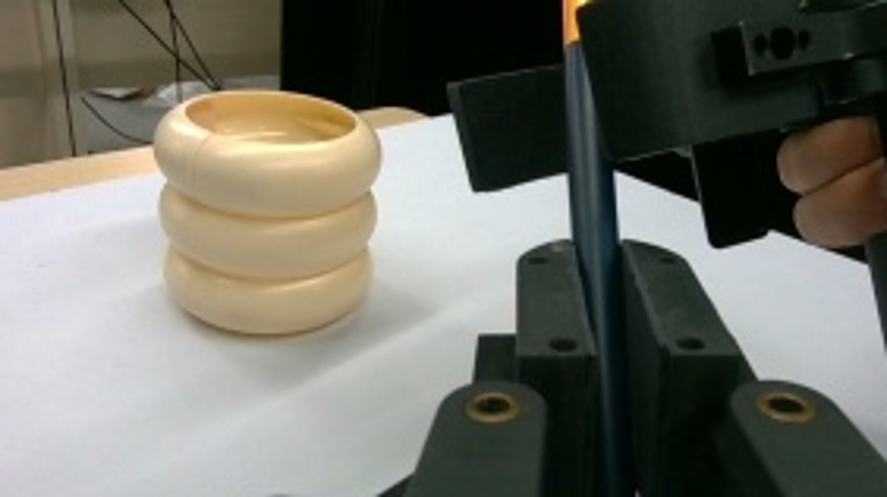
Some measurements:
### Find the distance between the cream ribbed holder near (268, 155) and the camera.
11.4 inches

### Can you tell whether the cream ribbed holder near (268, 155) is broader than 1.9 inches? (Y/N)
Y

